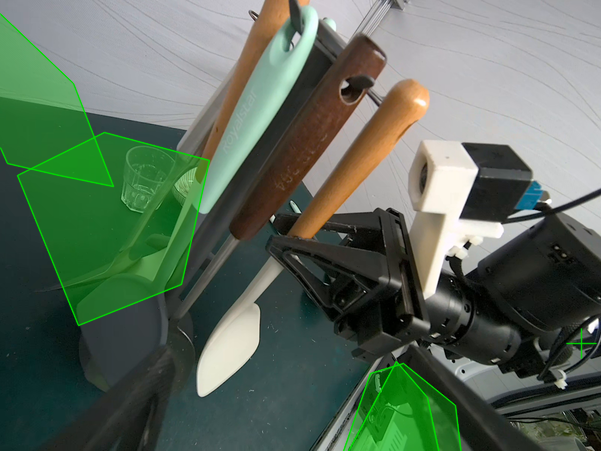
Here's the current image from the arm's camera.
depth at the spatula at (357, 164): 0.138 m
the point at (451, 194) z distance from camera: 0.123 m
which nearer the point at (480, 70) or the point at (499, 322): the point at (499, 322)
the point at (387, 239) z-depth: 0.178 m
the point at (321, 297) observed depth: 0.173 m
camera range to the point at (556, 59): 0.560 m
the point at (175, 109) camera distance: 0.631 m
